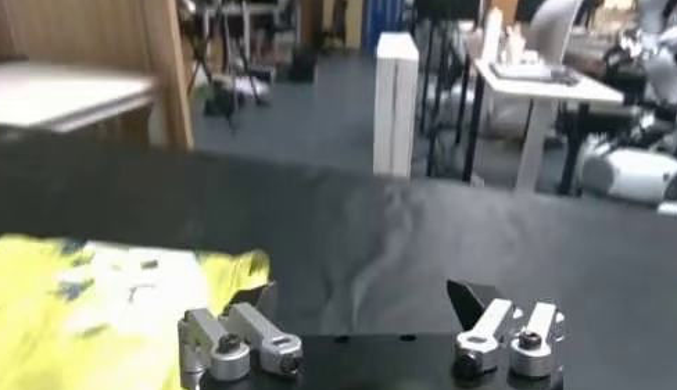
How far away does point x=138, y=53 sit from the point where this was shot? A rough figure will do.

1.60 metres

What's the range from the camera to point x=97, y=285? A rough figure will do.

0.37 metres

What's the z-distance of point x=606, y=385 from the camera? A rough figure will do.

0.34 metres

Estimate the camera's range to point x=287, y=189. A rough figure will do.

0.63 metres

